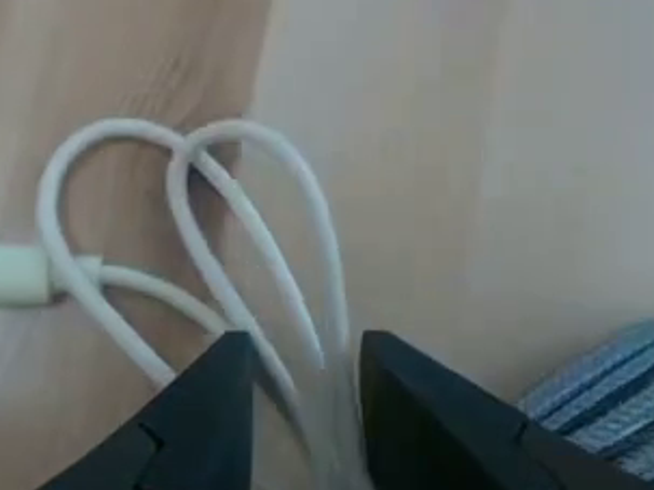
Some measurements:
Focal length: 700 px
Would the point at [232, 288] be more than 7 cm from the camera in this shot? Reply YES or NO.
YES
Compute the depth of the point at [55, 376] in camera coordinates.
11.5 cm
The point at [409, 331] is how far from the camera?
12.6 cm
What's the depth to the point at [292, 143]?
12.8 cm
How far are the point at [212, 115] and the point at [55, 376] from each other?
5.4 cm
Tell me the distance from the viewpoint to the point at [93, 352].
11.7 cm
